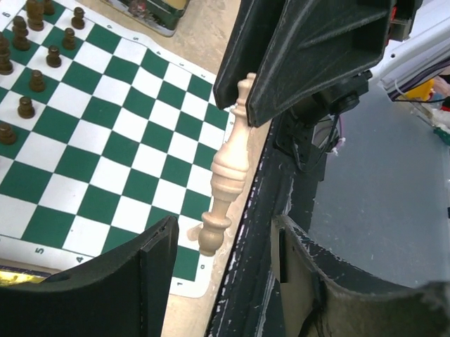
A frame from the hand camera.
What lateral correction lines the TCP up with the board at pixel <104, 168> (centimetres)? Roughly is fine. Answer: 16 centimetres to the left
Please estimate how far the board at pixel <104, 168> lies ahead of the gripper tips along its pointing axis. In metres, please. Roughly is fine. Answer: 0.16 metres
